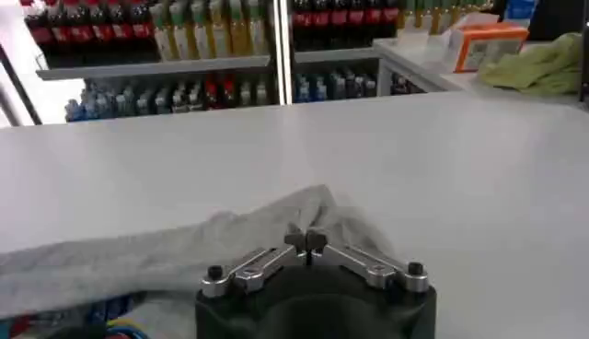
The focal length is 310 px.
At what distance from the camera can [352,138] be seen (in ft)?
1.455

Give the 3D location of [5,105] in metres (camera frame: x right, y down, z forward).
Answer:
(-1.726, -0.410, 1.783)

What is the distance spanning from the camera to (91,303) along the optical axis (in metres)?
0.224

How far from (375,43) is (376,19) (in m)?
0.231

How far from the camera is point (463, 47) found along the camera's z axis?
68.7 cm

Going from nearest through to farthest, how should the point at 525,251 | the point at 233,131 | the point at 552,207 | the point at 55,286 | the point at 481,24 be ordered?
the point at 55,286
the point at 525,251
the point at 552,207
the point at 233,131
the point at 481,24

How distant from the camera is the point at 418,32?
986 millimetres

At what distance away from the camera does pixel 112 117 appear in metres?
1.276

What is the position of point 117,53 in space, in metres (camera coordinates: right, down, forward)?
(-0.707, -0.473, 1.179)

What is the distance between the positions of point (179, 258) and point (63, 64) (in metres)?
1.304

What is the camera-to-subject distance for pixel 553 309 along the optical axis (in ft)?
0.710

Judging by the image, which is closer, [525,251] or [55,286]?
[55,286]

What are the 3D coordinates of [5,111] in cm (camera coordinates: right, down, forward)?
(-174.4, -37.5, 179.6)

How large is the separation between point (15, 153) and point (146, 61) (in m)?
0.867

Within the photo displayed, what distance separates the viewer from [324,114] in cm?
52.2

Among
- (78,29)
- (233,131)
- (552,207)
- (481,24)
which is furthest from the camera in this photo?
(78,29)

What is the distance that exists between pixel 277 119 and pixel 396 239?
30.2 cm

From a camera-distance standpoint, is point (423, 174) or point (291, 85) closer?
point (423, 174)

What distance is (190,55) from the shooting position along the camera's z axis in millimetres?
1197

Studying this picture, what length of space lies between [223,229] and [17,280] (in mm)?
164

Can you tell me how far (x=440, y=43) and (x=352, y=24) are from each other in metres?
0.378

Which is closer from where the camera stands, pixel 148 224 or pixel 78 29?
pixel 148 224

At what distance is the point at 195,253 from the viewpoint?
0.258 m
